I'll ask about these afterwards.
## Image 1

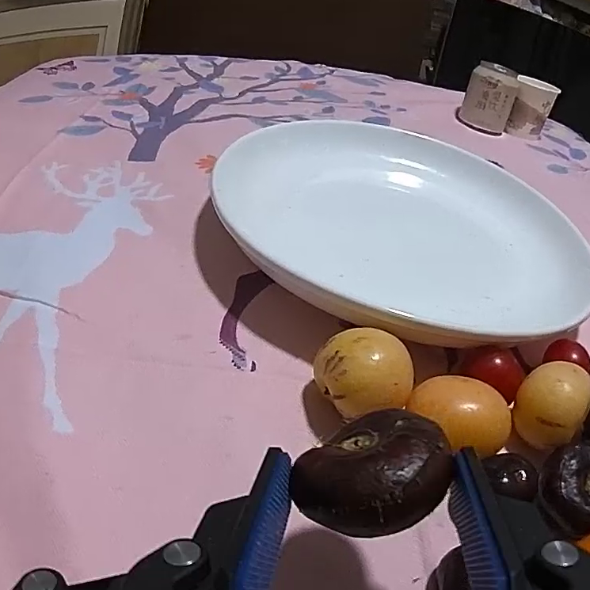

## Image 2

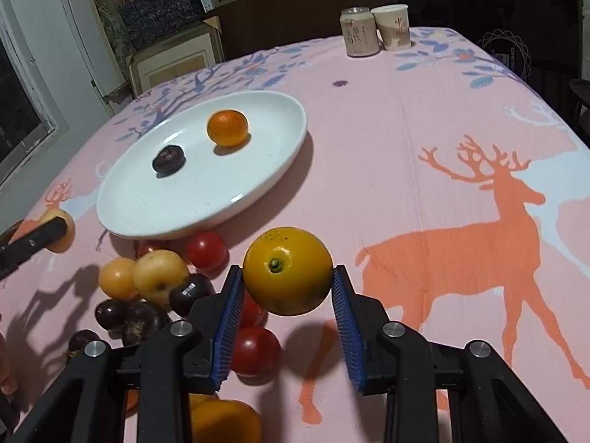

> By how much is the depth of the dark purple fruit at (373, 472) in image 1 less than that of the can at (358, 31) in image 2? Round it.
0.35 m
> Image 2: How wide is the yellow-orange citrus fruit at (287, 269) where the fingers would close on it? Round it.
0.04 m
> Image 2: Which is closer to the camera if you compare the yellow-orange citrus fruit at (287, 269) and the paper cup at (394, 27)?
The yellow-orange citrus fruit
